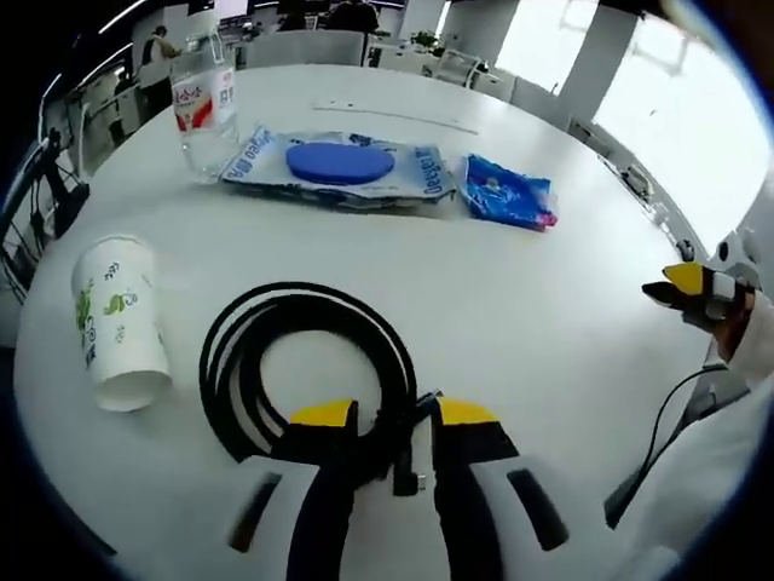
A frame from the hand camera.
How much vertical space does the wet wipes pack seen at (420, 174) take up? I'd say 2.6 centimetres.
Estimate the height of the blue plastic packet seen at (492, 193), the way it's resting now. Its top is 2.9 centimetres up.
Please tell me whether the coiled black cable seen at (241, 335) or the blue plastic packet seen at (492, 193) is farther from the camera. Probably the blue plastic packet.
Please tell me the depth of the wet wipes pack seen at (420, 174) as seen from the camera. It's 22.4 centimetres away.
